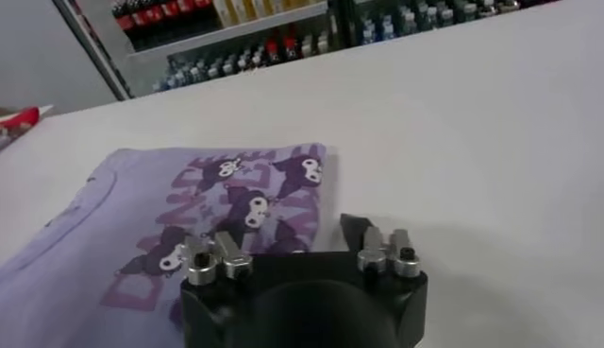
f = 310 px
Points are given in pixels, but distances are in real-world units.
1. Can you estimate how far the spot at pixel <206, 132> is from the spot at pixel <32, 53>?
around 243.8 cm
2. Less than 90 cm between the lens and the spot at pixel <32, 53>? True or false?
false
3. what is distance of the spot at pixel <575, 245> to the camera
around 18.4 cm
